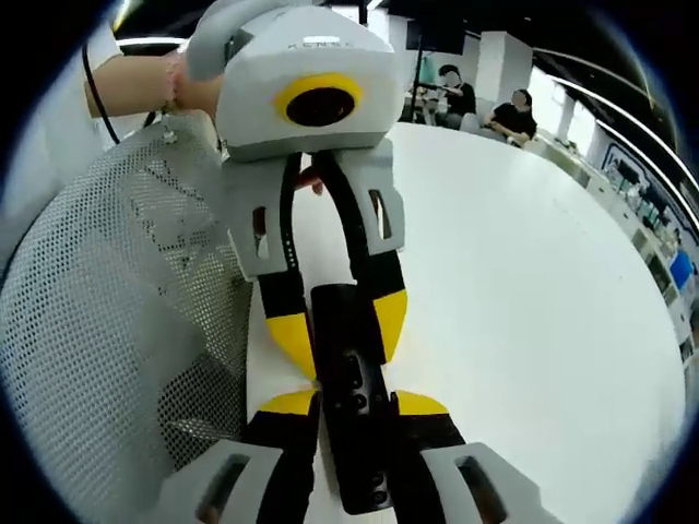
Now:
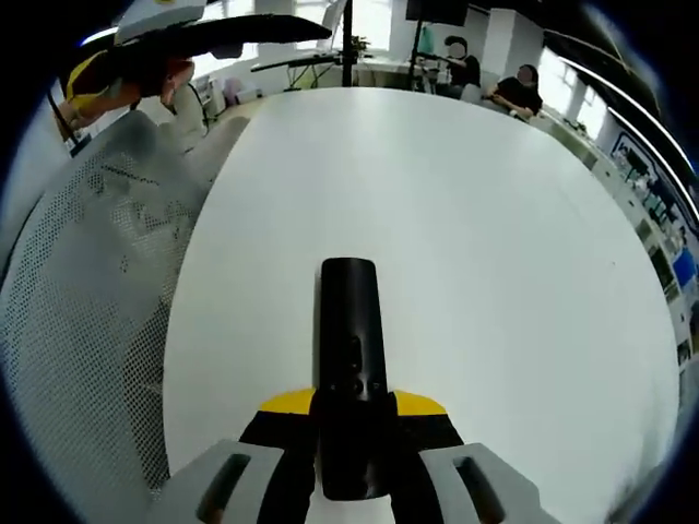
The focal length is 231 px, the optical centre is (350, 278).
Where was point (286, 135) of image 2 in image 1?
hidden
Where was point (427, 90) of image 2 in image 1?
[427, 120]
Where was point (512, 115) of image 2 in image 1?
[509, 141]
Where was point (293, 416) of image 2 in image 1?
on the gripper
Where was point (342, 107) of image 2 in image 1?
hidden
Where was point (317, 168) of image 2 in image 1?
hidden
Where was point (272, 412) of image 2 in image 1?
on the gripper
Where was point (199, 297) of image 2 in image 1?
hidden
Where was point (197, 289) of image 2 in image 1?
hidden
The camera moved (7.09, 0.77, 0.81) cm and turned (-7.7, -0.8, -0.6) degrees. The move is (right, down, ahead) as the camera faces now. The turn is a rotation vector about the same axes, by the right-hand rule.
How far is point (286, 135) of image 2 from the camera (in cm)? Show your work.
Match in image 1: hidden, so can't triangulate
Depth by eye: about 29.9 cm
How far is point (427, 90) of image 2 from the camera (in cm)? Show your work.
Match in image 1: (427, 120)
Lens distortion: too large to triangulate
Depth by eye: about 138.0 cm
